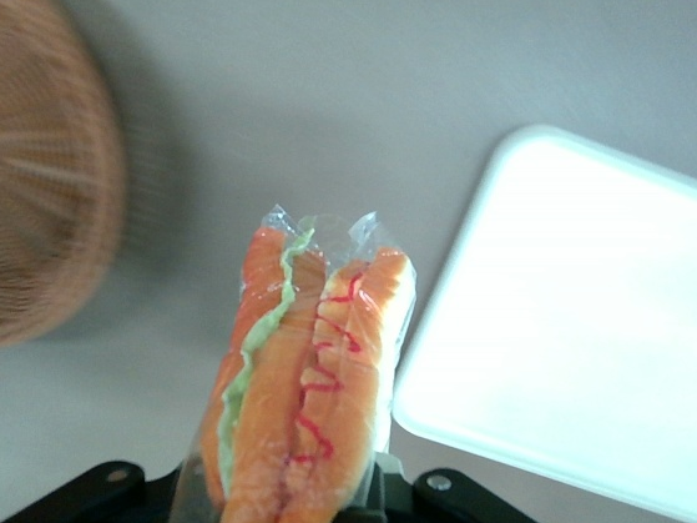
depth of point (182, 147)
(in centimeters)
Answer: 35.6
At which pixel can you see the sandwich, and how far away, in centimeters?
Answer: (308, 392), 10.2 cm
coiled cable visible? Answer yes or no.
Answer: No
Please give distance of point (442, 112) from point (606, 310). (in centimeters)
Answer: 19.7
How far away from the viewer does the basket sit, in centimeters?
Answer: 35.1
